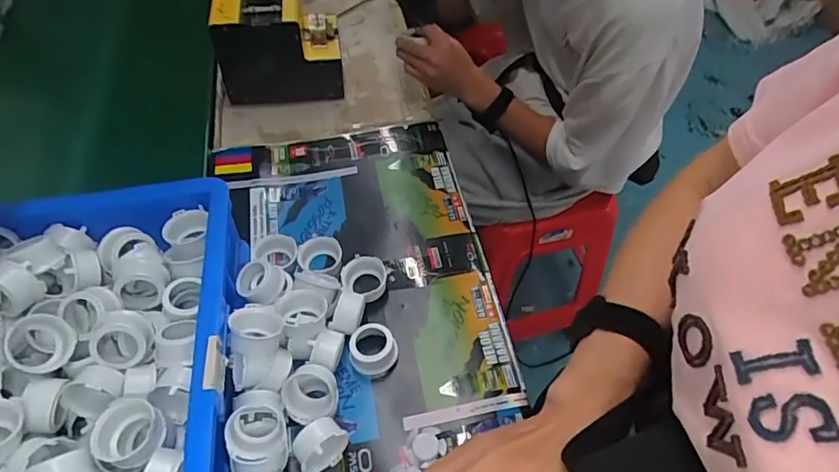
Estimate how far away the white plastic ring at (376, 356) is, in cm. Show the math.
Endpoints: (373, 322), (373, 378)
True size ≈ 6.2 cm
Size in the image = 378 − 322 = 56 px
Focal length ≈ 530 px
Distance = focal length × true size ÷ size in the image = 530 × 6.2 ÷ 56 = 58.7 cm
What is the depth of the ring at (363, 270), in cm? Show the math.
Endpoints: (340, 277), (387, 277)
True size ≈ 5.7 cm
Size in the image = 387 − 340 = 47 px
Distance = focal length × true size ÷ size in the image = 530 × 5.7 ÷ 47 = 64.3 cm
